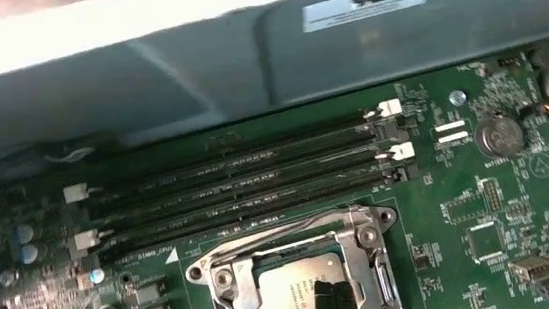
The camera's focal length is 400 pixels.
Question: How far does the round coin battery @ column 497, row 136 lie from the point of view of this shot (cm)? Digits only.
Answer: 19.4

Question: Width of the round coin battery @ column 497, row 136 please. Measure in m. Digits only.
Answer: 0.023

